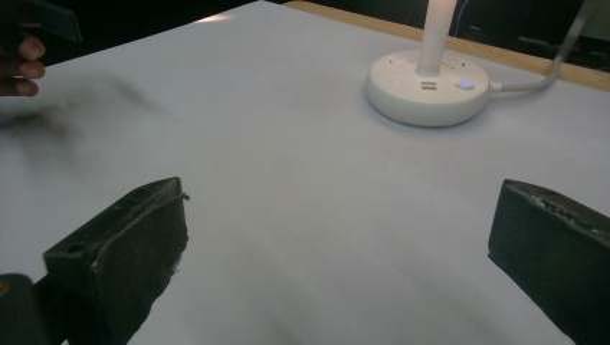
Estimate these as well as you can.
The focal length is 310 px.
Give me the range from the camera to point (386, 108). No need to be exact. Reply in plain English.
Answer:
Measured from the camera, point (386, 108) is 30cm away.
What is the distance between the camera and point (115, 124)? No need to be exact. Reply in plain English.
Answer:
Point (115, 124) is at a depth of 33cm.
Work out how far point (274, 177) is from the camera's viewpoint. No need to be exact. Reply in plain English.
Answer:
From where the picture was taken, point (274, 177) is about 26cm away.
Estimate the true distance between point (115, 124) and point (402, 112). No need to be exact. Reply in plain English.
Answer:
Between point (115, 124) and point (402, 112), the distance is 29cm.
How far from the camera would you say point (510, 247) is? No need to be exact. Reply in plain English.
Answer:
The camera sees point (510, 247) at a depth of 8cm.
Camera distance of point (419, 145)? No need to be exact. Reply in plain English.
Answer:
The distance between the camera and point (419, 145) comes out to 28cm.
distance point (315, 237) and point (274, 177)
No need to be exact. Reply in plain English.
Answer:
The vector from point (315, 237) to point (274, 177) has a length of 7cm.
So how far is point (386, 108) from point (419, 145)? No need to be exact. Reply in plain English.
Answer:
The distance separating point (386, 108) and point (419, 145) is roughly 5cm.
